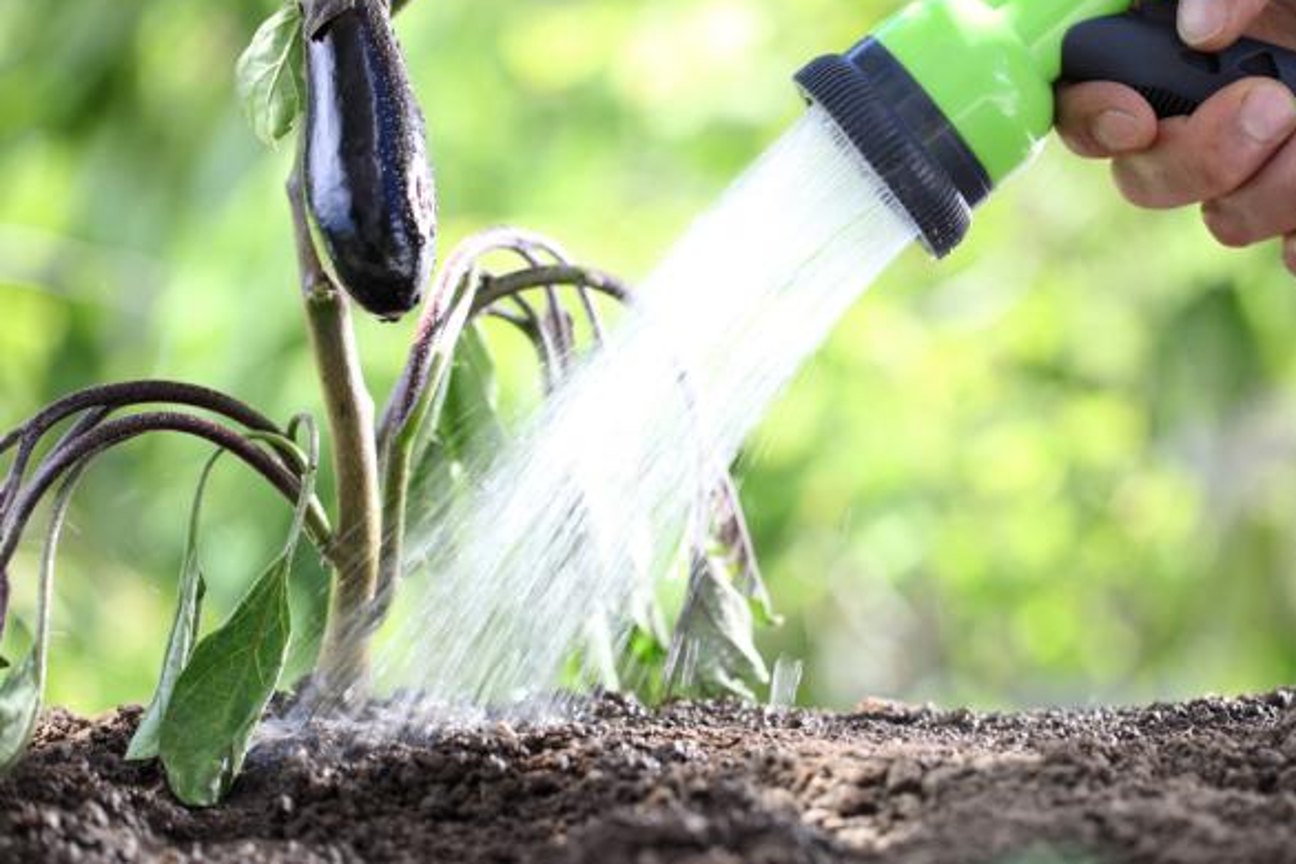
Estimate depth: the nozzle spray head at (969, 78). Report lengths in m.
=> 1.21 metres
How far into the scene is the eggplant at (368, 160), counting from the camera in m?
=> 1.09 metres
Please compute the straight-line distance between the eggplant at (368, 160) and the green leaf at (235, 672). Report lengths in m.
=> 0.19 metres
Can you tell how far the green leaf at (235, 672) is from the camera in m?
=> 1.15 metres
Taking 0.8 metres as the threshold, is pixel (457, 663) beyond it from the camera? (yes/no)
=> Yes
How far is the eggplant stem at (344, 453) to the nozzle spray head at (969, 78) in m?
=> 0.27 metres
